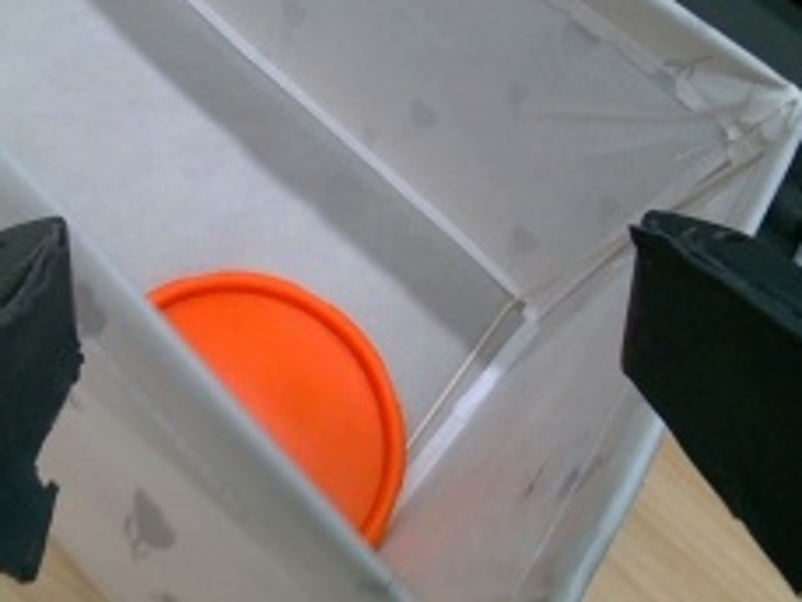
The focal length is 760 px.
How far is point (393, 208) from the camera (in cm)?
46.4
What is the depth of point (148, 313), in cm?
16.1
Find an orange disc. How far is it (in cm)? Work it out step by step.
Position in the image: (288, 351)
Opposite edges: (214, 275), (400, 475)
Size in the image = sqrt((400 - 214)^2 + (475 - 275)^2) = 273 px
Physical size ≈ 12.8 cm
Depth = focal length * physical size / size in the image = 760 * 12.8 / 273 = 35.6 cm
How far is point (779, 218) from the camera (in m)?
1.771
